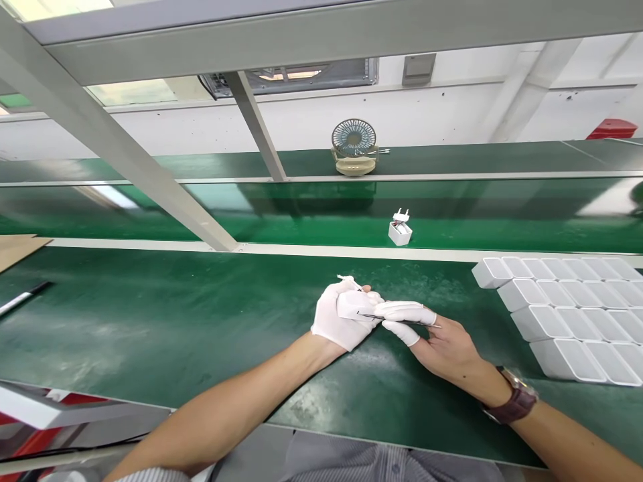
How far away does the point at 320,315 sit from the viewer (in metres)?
0.311

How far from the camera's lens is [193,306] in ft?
1.466

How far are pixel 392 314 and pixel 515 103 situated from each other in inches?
89.19

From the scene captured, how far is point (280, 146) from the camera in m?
2.377

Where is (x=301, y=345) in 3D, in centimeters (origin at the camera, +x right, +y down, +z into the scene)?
(-2.7, 19.2, 29.3)

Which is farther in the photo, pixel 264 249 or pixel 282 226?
pixel 282 226

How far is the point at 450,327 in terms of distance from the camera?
0.705 feet

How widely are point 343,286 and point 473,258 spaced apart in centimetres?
33.0

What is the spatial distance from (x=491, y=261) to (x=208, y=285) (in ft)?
1.905

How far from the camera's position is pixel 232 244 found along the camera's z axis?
0.553 metres

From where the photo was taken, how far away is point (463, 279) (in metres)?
0.397

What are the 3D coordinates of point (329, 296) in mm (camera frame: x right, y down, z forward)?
(14, 114, 327)

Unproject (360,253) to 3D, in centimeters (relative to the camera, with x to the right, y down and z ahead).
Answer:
(9.5, 4.0, 49.6)

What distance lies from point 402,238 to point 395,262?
77 mm

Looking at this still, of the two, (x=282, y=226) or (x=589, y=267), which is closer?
(x=589, y=267)

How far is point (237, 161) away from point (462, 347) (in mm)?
1319

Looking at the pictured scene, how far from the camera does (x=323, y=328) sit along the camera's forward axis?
0.987ft

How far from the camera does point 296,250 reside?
1.728 feet

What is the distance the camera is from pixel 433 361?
21.9cm

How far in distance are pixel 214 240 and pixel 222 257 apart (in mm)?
77
